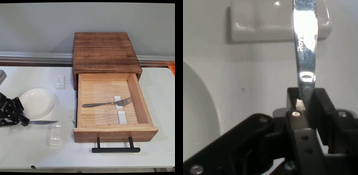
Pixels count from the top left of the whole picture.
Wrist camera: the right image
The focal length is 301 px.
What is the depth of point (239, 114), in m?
0.28
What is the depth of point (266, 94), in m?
0.29
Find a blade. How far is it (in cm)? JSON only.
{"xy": [304, 11], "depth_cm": 18.3}
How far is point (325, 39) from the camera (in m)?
0.32
